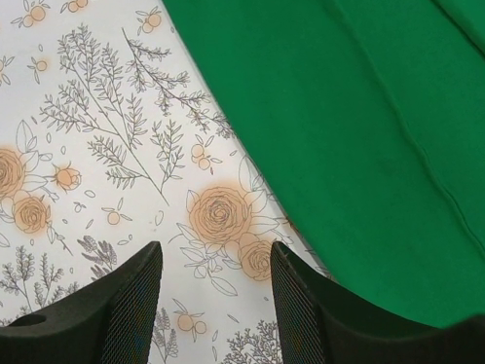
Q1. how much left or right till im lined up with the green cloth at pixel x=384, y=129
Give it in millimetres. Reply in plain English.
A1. With respect to the gripper tips, the lateral displacement of the green cloth at pixel x=384, y=129 is 110mm to the right.

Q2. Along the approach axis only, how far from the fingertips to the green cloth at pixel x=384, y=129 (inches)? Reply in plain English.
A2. For the fingertips to be even with the green cloth at pixel x=384, y=129, the arm must advance 5in.

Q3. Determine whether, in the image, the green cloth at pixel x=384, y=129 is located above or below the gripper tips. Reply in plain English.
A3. The green cloth at pixel x=384, y=129 appears above the gripper tips in the image.

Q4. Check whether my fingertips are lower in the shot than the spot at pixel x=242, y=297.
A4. No.

